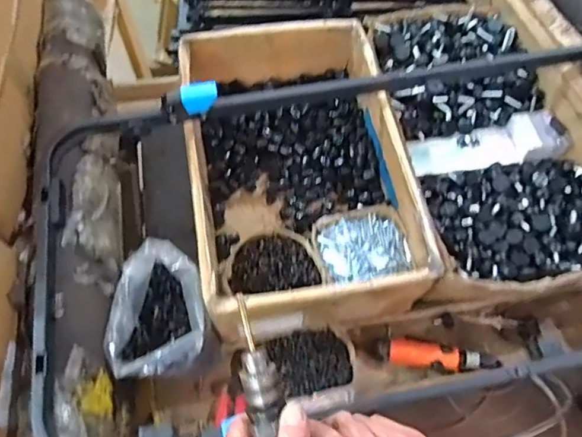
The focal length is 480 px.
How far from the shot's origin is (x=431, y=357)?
0.789 m

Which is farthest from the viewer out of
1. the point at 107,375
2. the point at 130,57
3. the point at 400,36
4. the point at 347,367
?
the point at 130,57

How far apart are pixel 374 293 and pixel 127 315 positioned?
1.166 feet

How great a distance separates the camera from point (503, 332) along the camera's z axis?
842mm

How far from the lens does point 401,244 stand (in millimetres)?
784

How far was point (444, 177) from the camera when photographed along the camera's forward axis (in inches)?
33.69

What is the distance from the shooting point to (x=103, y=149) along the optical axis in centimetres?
75.6

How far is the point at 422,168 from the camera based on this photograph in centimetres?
86.9

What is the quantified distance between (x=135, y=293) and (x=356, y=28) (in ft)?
2.006

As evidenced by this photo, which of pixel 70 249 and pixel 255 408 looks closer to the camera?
pixel 255 408

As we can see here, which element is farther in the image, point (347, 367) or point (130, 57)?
point (130, 57)

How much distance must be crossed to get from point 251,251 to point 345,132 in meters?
0.303

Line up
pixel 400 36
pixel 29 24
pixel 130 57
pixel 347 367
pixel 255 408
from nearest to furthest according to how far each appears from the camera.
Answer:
pixel 255 408 < pixel 347 367 < pixel 29 24 < pixel 400 36 < pixel 130 57

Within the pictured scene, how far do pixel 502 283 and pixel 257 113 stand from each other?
1.781 feet

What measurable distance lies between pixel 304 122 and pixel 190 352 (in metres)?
0.489

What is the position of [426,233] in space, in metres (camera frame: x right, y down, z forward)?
(0.199, 0.021, 0.697)

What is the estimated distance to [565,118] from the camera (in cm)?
87.8

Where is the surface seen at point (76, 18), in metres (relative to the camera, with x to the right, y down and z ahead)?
(-0.398, -0.370, 0.881)

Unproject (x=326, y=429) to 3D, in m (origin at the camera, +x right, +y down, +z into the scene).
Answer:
(0.032, 0.192, 0.432)

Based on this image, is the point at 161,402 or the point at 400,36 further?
the point at 400,36

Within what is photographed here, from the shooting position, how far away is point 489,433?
1.221 m

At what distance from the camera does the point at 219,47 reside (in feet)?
2.938

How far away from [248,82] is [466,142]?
17.37 inches
